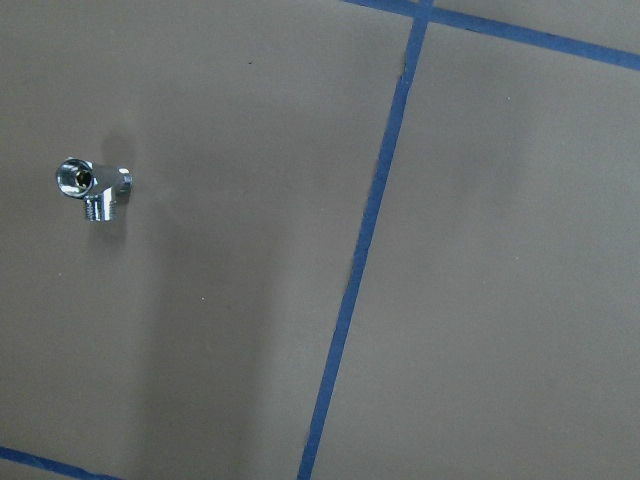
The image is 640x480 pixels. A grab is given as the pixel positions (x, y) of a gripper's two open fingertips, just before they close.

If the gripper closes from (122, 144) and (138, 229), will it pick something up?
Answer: No

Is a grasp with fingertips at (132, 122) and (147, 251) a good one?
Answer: No

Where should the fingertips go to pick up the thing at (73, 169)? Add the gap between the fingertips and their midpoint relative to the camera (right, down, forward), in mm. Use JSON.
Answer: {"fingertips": [[54, 189], [147, 188]], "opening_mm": 65, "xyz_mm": [-149, -33, 313]}

